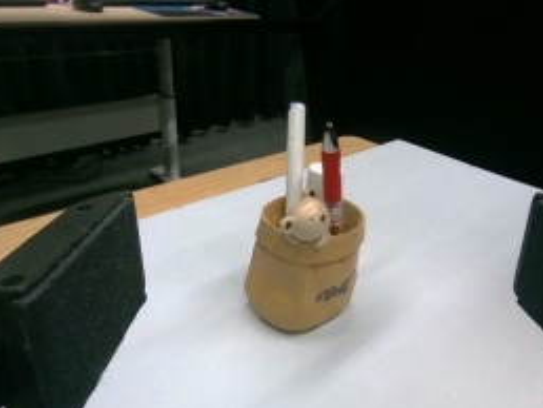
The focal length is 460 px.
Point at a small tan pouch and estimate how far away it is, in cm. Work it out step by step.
Location: (302, 276)
Opposite edges: (254, 255), (355, 272)
Span in the image = √((355 − 254)² + (272 − 255)²) = 102 px
True span ≈ 7.4 cm
Distance from the camera = focal length × true span / span in the image = 460 × 7.4 / 102 = 33.4 cm
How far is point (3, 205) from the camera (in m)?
1.804
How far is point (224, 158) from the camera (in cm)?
238.1
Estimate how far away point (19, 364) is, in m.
0.066
